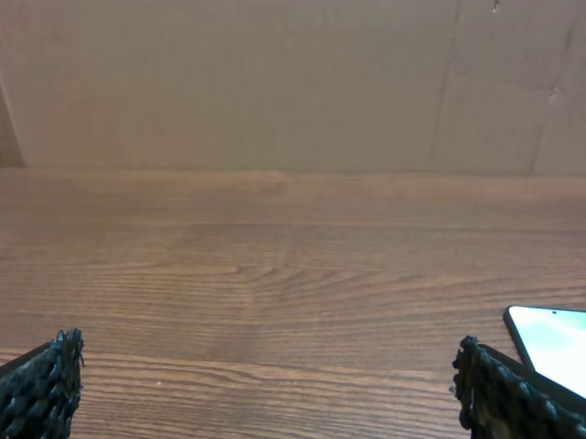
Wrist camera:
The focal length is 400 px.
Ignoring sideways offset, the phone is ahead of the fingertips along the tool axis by 15.3 cm.
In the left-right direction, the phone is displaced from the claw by 22.5 cm right.
